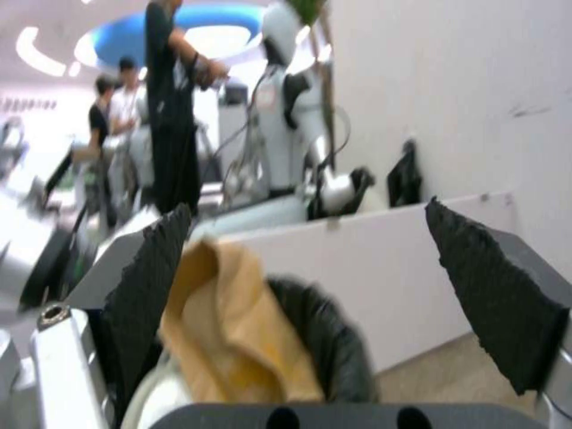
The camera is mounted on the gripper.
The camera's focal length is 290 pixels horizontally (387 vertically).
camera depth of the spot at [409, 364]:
1039 millimeters
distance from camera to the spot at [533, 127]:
1113 millimeters
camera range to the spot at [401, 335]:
1014 millimeters
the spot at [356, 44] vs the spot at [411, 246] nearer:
the spot at [411, 246]
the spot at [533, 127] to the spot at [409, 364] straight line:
837 millimeters
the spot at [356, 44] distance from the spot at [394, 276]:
1384 millimeters
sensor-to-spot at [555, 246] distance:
1088 millimeters
